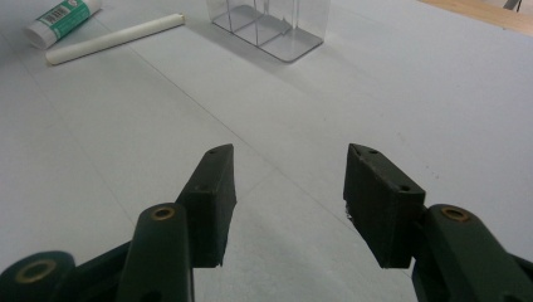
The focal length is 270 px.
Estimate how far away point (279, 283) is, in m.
0.146
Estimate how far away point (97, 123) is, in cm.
22.3
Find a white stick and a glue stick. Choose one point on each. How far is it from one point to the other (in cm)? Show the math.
White stick: pixel (116, 39), depth ~ 28.7 cm
Glue stick: pixel (62, 19), depth ~ 29.7 cm
Offset across the image ~ 7.0 cm
Depth offset = 29.7 - 28.7 = 1.0 cm
Distance = sqrt(offset across the image**2 + depth offset**2) = sqrt(7.0**2 + 1.0**2) = 7.1 cm
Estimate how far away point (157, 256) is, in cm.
5.5
